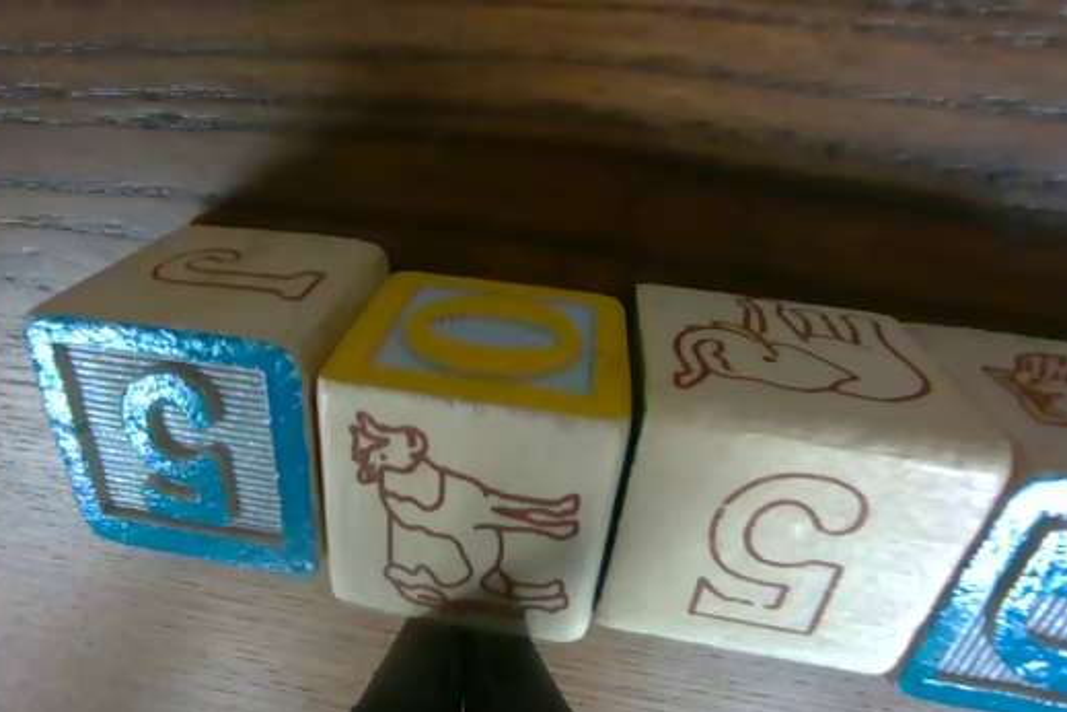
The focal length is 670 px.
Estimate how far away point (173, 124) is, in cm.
8.6
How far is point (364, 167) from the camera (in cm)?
8.4
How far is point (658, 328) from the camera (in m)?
0.070
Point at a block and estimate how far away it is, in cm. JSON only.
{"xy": [181, 346], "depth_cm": 6.4}
